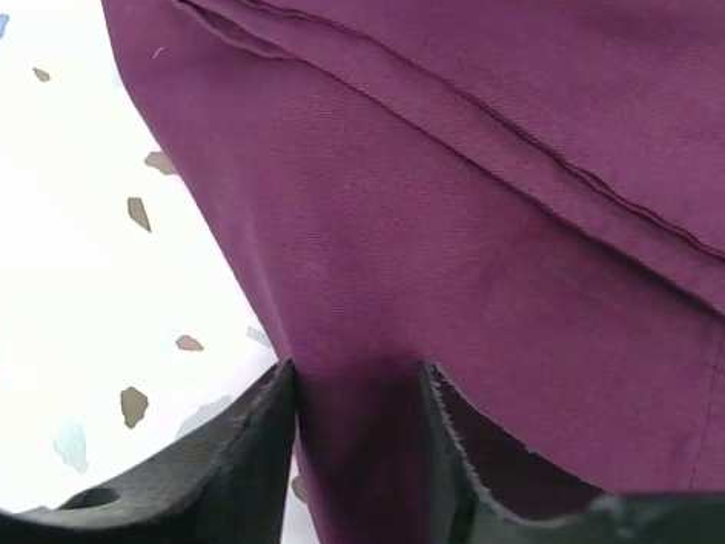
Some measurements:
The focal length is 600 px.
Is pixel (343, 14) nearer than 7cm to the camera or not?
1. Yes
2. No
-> 2
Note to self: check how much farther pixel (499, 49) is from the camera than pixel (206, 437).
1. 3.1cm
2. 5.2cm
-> 2
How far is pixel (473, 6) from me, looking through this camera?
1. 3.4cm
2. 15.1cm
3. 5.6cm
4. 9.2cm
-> 2
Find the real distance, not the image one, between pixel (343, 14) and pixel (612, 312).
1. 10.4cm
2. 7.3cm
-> 1
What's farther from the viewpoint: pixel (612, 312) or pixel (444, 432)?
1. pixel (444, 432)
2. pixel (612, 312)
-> 2
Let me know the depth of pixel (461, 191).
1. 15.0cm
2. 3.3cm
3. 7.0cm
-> 1
